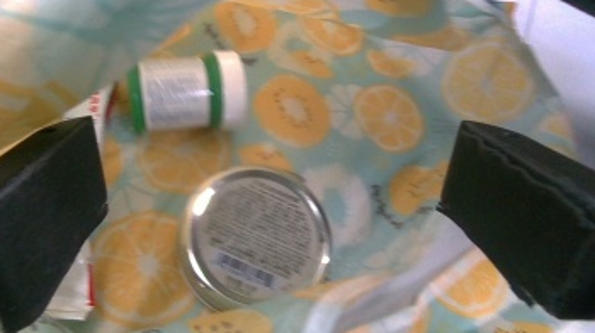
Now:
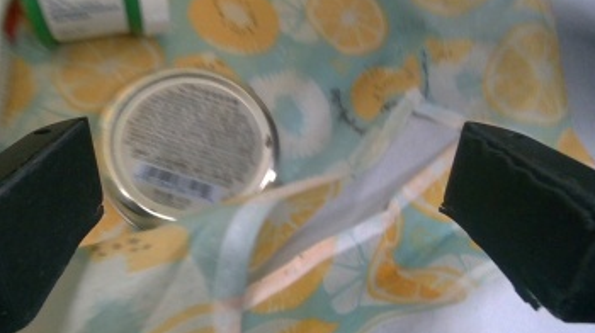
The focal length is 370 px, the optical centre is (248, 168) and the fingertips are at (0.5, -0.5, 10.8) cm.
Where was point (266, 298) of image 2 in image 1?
out of view
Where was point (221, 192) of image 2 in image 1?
[281, 282]
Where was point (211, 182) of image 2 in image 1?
[273, 272]
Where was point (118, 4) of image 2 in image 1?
[205, 105]
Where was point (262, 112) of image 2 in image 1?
[317, 209]
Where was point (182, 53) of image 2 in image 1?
[248, 143]
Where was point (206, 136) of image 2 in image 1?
[271, 230]
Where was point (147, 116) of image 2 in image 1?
[222, 208]
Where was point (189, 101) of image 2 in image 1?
[258, 196]
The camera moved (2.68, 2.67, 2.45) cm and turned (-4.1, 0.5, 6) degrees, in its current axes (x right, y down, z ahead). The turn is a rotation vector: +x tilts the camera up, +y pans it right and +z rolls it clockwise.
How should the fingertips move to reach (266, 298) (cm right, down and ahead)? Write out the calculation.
Match in image 1: out of view, so can't triangulate
Depth: about 14.4 cm
Right of the camera = (x - centre x) * depth / focal length = (266 - 248) * 14.4 / 370 = 0.7 cm
Down from the camera = (y - centre y) * depth / focal length = (298 - 168) * 14.4 / 370 = 5.1 cm
Offset = (right, down, depth) - fingertips = (0.7, 5.1, 14.4) - (0.5, -0.5, 10.8) = (0.2, 5.6, 3.6) cm
If I closed now, would that point be between the fingertips? no
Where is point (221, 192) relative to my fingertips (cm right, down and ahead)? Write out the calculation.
Match in image 1: (281, 282)
Lens distortion: small
Corrected for the turn = (281, 282) rotated by (4.1, -0.5, -6) degrees = (287, 250)
Disparity in x = 287 - 221 = 66 px
Pixels from centre = 287 - 248 = 39 px
Depth = (focal length * move right - pixels from centre * move ahead) / disparity = (370 * 2.68 - 39 * 2.45) / 66 = (991.6 - 95.55) / 66 = 896.05 / 66 = 13.6 cm
Right of the camera = (x - centre x) * depth / focal length = (221 - 248) * 13.6 / 370 = -1.0 cm
Down from the camera = (y - centre y) * depth / focal length = (192 - 168) * 13.6 / 370 = 0.9 cm
Offset = (right, down, depth) - fingertips = (-1.0, 0.9, 13.6) - (0.5, -0.5, 10.8) = (-1.5, 1.4, 2.8) cm
If I closed now, would that point be between the fingertips? no
